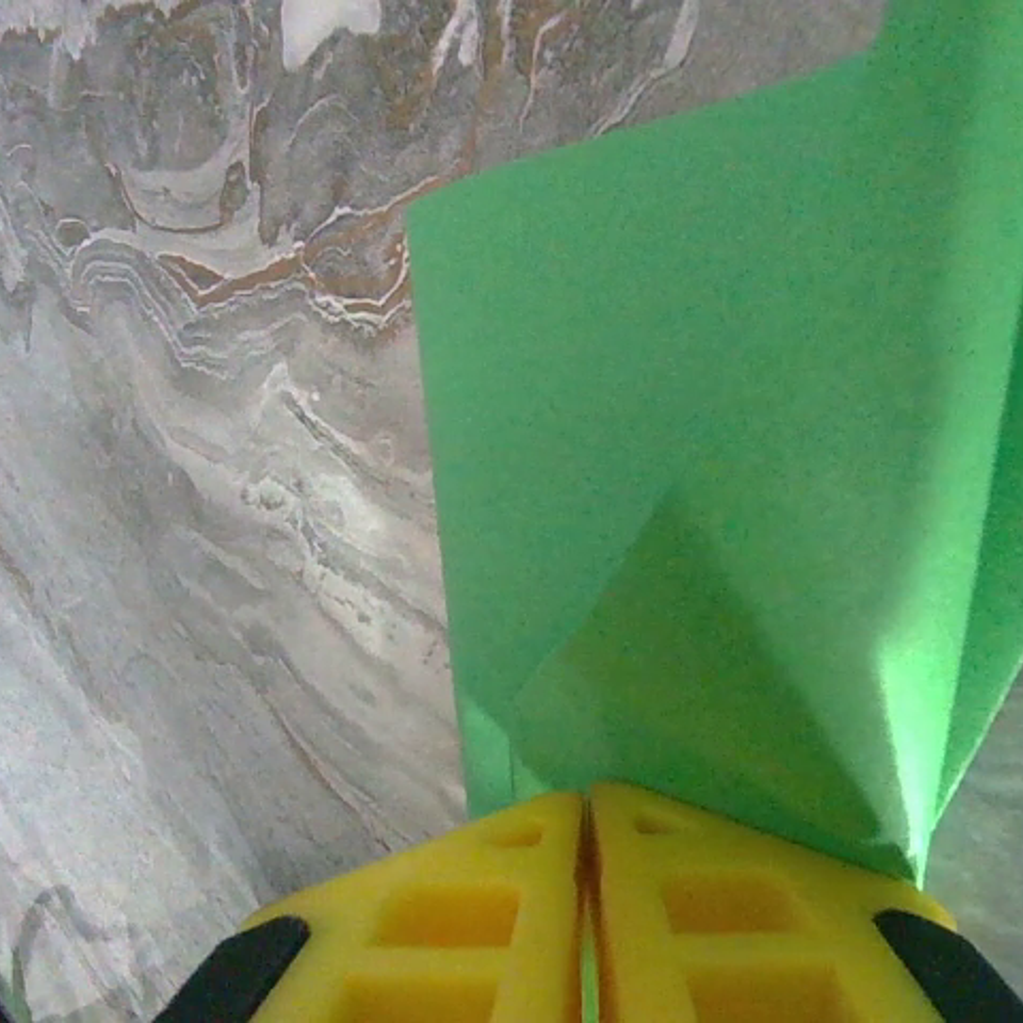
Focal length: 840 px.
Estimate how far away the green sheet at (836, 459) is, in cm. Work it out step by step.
Physical size ≈ 6.6 cm
Endpoints: (836, 67), (836, 853)
Size in pixels = 853 - 67 = 786 px
Depth = focal length * physical size / size in pixels = 840 * 6.6 / 786 = 7.1 cm
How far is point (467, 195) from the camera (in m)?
0.091
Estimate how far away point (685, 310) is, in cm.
7.5
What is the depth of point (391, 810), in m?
0.124
